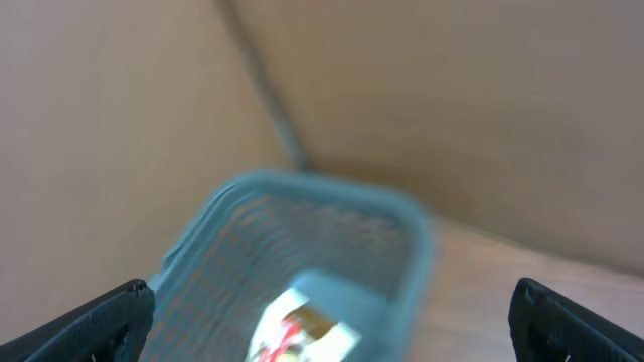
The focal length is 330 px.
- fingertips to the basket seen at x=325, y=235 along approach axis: 33.2 centimetres
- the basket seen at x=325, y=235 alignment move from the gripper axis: right 0.4 centimetres / down 21.5 centimetres
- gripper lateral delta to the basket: right 0.4 centimetres
